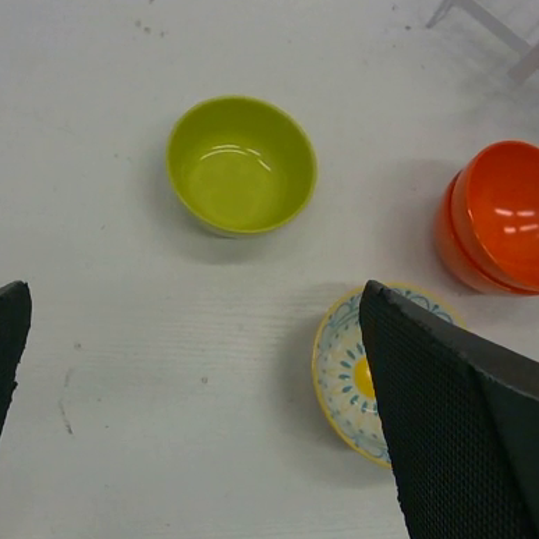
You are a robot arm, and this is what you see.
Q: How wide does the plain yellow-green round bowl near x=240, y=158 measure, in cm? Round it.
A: ~11cm
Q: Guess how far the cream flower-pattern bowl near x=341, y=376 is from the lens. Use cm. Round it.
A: ~40cm
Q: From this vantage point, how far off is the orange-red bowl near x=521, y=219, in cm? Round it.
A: ~43cm
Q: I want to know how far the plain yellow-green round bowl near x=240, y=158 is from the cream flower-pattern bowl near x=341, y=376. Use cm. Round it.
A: ~19cm
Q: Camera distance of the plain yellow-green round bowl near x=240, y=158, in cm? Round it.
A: ~44cm
